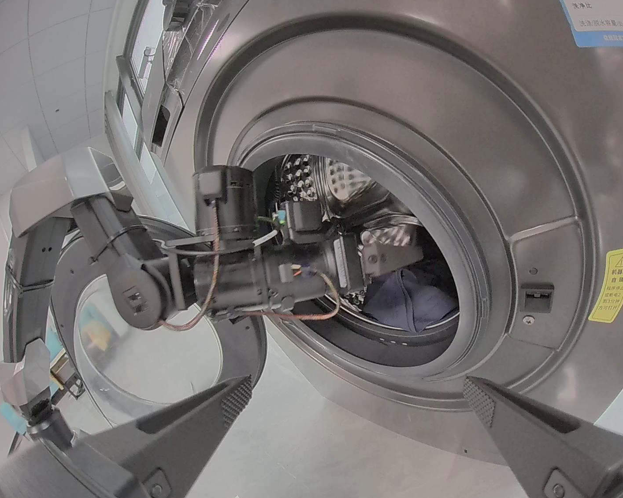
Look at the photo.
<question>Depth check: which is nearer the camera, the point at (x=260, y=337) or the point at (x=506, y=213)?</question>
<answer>point at (x=506, y=213)</answer>
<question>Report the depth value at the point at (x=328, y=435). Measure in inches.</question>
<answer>19.6</answer>
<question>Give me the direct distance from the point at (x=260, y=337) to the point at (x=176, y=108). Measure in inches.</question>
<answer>14.8</answer>
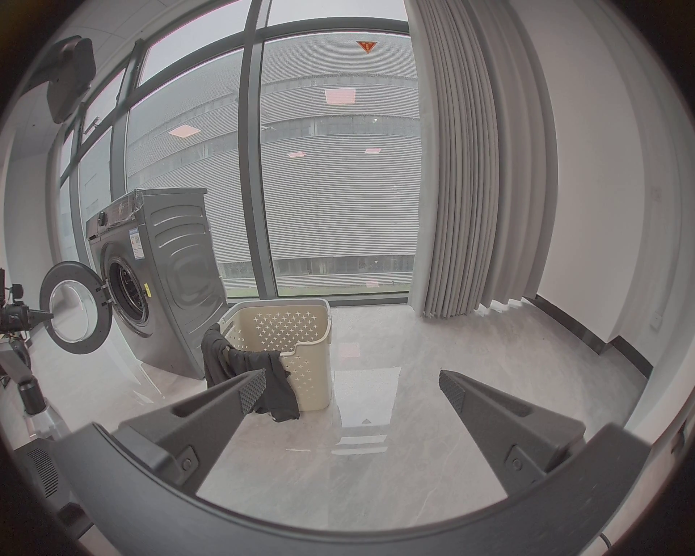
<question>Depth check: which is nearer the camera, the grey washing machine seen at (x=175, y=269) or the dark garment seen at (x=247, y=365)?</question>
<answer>dark garment</answer>
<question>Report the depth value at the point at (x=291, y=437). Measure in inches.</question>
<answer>19.8</answer>
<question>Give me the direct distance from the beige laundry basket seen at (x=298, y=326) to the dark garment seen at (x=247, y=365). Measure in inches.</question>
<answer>11.3</answer>
